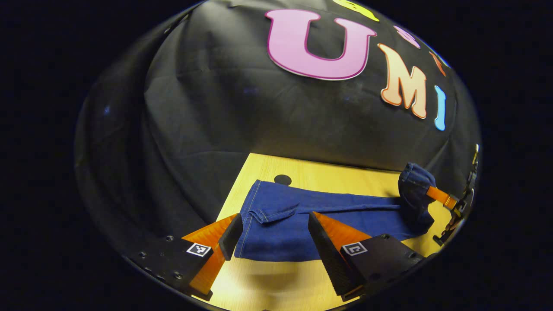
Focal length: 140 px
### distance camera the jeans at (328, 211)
approx. 0.316 metres

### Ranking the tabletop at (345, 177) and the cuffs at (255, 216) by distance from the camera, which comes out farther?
the tabletop

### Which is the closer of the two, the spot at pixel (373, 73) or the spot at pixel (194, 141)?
the spot at pixel (373, 73)

